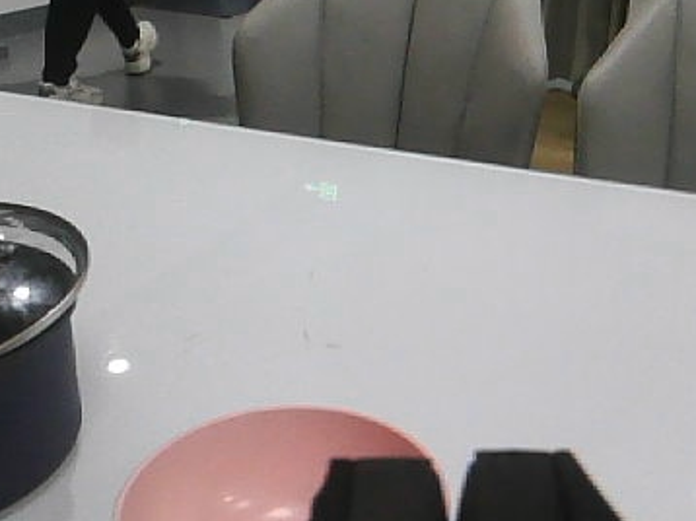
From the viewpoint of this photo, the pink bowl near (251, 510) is 444 millimeters away.
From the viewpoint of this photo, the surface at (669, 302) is 687 millimeters away.
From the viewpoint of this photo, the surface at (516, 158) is 1295 millimeters away.
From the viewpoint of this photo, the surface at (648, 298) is 693 millimeters away.
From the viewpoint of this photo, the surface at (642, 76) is 1220 millimeters away.
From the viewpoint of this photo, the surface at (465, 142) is 1385 millimeters away.
